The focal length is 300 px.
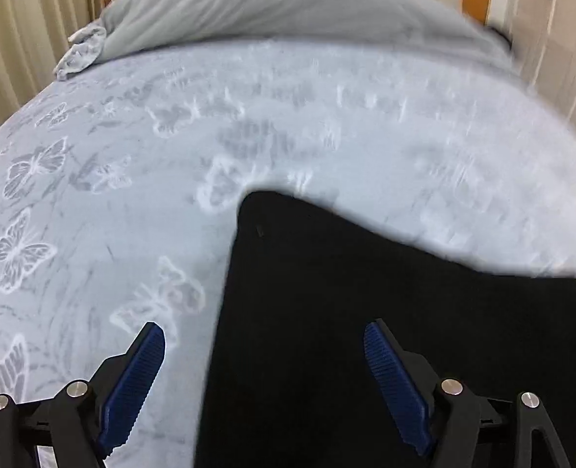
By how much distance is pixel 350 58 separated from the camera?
0.66 m

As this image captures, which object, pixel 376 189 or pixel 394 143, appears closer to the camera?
pixel 376 189

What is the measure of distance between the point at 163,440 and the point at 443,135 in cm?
50.6

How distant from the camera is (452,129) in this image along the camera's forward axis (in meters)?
0.44

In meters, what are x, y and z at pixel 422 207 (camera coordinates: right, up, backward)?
(0.141, 0.028, -0.296)

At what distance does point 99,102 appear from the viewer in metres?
0.47

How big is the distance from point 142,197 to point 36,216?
0.475 ft

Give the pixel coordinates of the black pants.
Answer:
(313,334)

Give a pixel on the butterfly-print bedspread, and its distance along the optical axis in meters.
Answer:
(78, 221), 0.263 meters

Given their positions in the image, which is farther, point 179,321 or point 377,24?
point 377,24

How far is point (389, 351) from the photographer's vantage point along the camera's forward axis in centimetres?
9.6

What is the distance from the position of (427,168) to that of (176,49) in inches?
29.34

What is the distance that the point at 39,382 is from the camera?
6.00 inches

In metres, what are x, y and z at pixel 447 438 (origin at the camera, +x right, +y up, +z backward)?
(0.039, -0.047, -0.052)

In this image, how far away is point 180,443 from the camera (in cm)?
14.7

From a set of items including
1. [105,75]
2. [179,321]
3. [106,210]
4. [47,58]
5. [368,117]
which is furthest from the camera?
[47,58]

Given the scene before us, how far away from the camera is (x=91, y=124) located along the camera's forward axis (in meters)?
0.41

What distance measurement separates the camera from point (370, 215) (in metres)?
0.28

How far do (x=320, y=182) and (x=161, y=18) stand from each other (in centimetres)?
75.4
